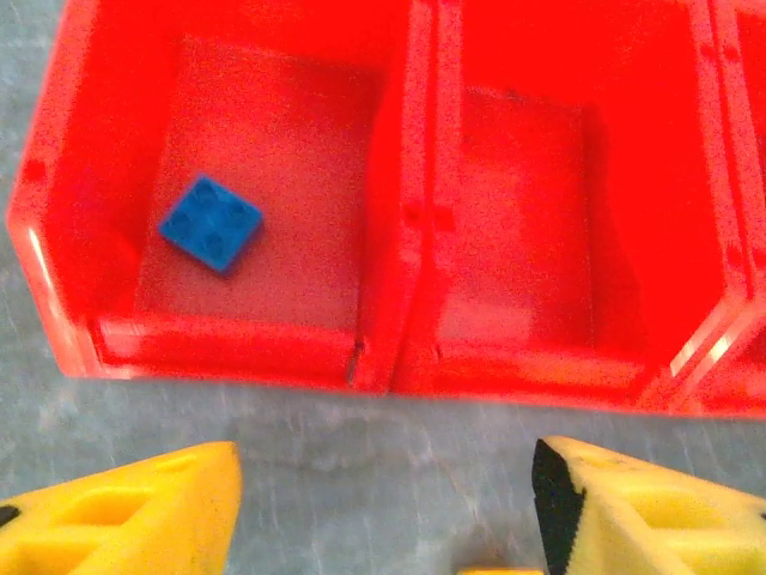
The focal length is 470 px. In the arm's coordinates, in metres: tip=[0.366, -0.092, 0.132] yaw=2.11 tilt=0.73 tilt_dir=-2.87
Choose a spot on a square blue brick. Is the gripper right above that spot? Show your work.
Square blue brick: at (211, 224)
Spot straight below the gripper: (325, 433)
Error right in the picture ≈ -0.051 m
Error up in the picture ≈ 0.086 m
Picture right, in the arm's axes = (cos(yaw), sin(yaw)) = (cos(2.11), sin(2.11)) = (-0.513, 0.858)
Picture up, in the arm's axes = (-sin(yaw), cos(yaw)) = (-0.858, -0.513)
Move = error right * picture right + error up * picture up = -0.051 * (-0.513, 0.858) + 0.086 * (-0.858, -0.513) = (-0.048, -0.088) m
Target = tip + move = (0.366, -0.092) + (-0.048, -0.088) = (0.318, -0.180) m
Distance to move = sqrt((-0.048)^2 + (-0.088)^2) = 0.100 m
Lined up (within 0.02 m)? 0.100 >= 0.02, so no
